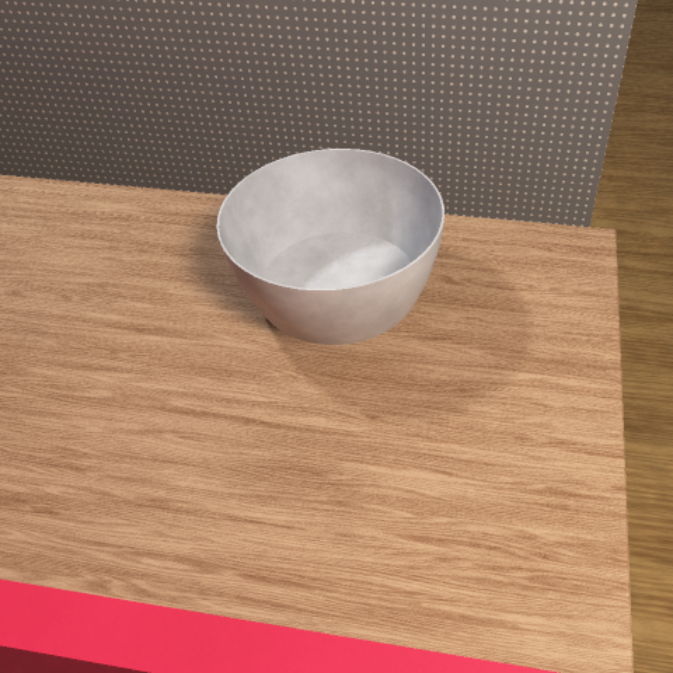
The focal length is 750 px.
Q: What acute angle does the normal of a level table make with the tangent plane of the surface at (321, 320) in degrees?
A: 14°
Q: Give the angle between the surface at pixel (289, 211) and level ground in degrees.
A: 73°
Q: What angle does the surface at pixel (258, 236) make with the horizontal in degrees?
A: 72°
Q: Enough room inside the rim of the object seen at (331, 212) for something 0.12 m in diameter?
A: Yes
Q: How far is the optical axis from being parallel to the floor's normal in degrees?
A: 43°
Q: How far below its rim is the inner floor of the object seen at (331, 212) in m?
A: 0.11 m
